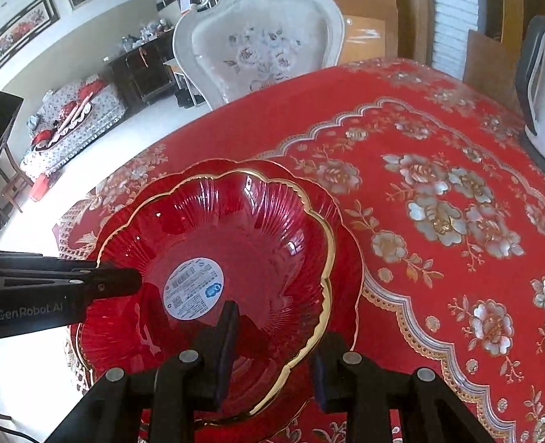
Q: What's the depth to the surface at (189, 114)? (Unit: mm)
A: 2100
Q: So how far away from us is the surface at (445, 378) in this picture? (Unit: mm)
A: 111
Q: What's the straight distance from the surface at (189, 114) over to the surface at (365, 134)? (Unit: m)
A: 2.215
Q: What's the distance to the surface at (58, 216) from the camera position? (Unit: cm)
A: 161.9
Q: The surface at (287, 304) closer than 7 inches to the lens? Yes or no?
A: Yes
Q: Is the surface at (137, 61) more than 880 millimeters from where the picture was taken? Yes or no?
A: Yes
